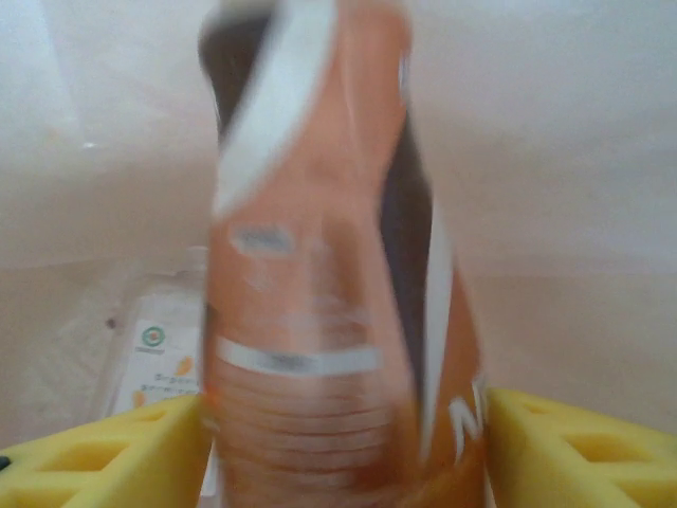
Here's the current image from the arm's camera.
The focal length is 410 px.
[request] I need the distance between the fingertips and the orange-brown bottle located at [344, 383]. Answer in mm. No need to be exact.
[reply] About 28 mm
